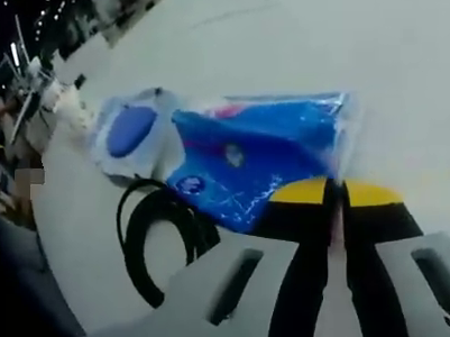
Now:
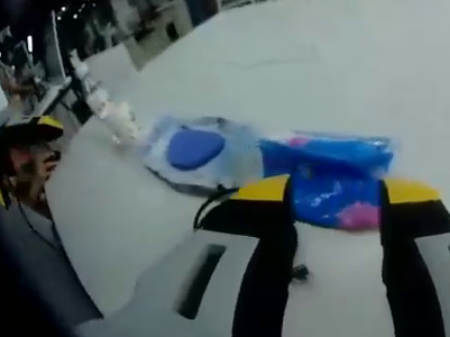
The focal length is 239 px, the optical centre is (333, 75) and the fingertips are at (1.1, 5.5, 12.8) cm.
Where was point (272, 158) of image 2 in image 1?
[195, 138]
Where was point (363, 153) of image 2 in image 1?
[304, 123]
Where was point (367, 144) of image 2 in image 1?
[311, 109]
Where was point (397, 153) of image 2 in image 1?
[356, 115]
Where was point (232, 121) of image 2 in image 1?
[169, 92]
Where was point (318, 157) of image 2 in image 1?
[247, 134]
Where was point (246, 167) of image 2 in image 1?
[170, 150]
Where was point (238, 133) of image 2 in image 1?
[167, 105]
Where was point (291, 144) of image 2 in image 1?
[219, 116]
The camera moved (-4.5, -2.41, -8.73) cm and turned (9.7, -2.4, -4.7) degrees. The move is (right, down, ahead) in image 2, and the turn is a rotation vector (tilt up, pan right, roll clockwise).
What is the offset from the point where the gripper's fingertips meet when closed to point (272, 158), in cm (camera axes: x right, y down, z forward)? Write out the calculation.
In image 1: (195, 138)
Lens distortion: too large to triangulate
Estimated depth ≈ 22.1 cm
Right of the camera ≈ -6.0 cm
Down from the camera ≈ 8.2 cm
Offset = (right, down, depth) − fingertips = (-6.0, 8.2, 22.1) − (1.1, 5.5, 12.8) = (-7.1, 2.7, 9.3) cm
Would closing now pinch that exact spot? no
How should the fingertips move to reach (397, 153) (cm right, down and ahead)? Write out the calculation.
In image 1: (356, 115)
Lens distortion: too large to triangulate
Estimated depth ≈ 24.4 cm
Right of the camera ≈ 7.1 cm
Down from the camera ≈ 8.5 cm
Offset = (right, down, depth) − fingertips = (7.1, 8.5, 24.4) − (1.1, 5.5, 12.8) = (6.0, 3.0, 11.6) cm
Would closing now pinch that exact spot? no
